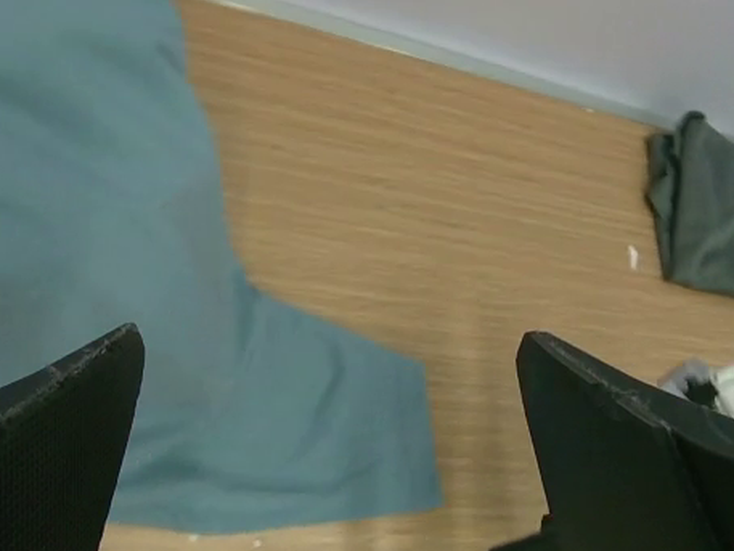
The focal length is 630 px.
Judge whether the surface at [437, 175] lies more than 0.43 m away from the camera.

Yes

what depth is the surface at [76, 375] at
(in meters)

0.111 m

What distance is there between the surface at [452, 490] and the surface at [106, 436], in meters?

0.457 m

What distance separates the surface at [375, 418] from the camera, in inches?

20.8 in

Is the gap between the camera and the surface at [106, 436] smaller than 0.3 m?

Yes

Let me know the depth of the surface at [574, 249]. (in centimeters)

68.4 cm

